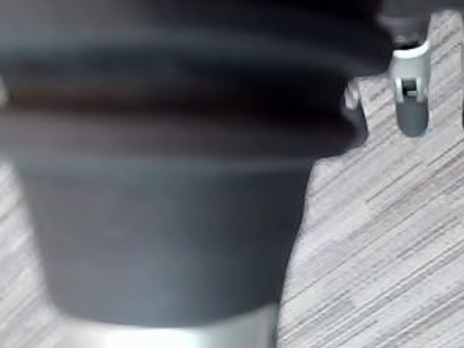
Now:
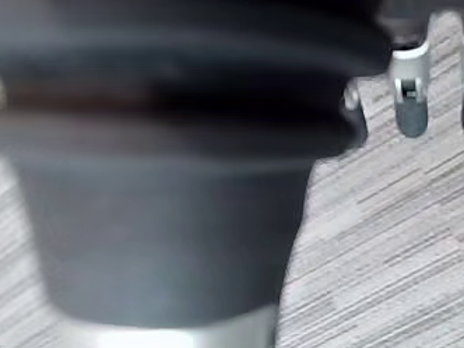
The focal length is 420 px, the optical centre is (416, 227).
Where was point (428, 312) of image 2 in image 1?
[445, 300]
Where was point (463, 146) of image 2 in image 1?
[462, 133]
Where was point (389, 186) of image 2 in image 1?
[394, 181]
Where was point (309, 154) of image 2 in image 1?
on the gripper
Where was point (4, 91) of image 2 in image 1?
on the gripper
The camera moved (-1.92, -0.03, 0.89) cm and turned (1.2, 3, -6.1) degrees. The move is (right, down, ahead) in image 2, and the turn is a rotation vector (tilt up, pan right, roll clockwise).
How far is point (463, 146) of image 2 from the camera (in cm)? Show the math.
Same point in image 1: (462, 133)
Lens distortion: small
With the camera's turn undone = (462, 133) rotated by (-1.2, -3, 6.1) degrees = (449, 147)
Parallax in x = 449 - 463 = -14 px
Pixels from centre = 449 - 416 = 33 px
Depth = (focal length · move right - pixels from centre · move ahead) / parallax = (420 · (-1.92) - 33 · 0.89) / (-14) = (-806.4 - 29.37) / (-14) = -835.77 / (-14) = 59.7 cm
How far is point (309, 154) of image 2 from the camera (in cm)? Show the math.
Same point in image 1: it moves with the camera, so can't triangulate
Depth ≈ 5.5 cm
